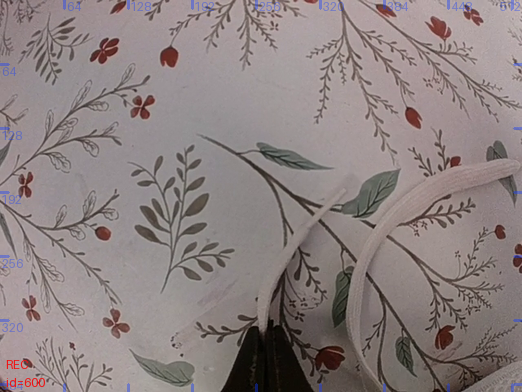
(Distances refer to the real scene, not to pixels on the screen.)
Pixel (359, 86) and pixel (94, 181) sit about 11.9 cm from each other.
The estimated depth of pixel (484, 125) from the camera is 10.3 cm.
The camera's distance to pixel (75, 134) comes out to 10.7 cm.
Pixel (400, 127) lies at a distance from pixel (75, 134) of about 14.5 cm.
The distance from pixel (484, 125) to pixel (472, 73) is 3.0 cm.
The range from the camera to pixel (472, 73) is 10.7 cm.
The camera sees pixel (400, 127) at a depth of 10.4 cm.
